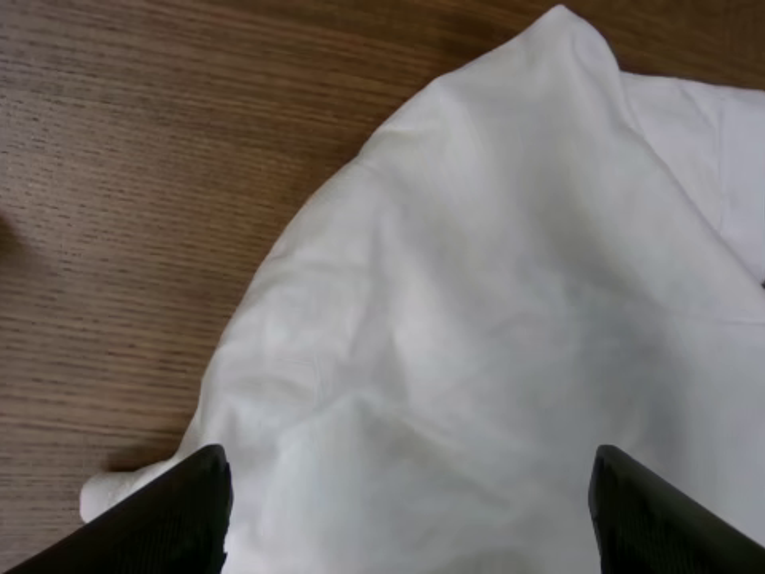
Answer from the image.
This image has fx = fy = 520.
For the fingers to line up with the white cloth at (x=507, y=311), the hand should shift 0.04 m right.
Looking through the camera, the white cloth is about 0.20 m away.
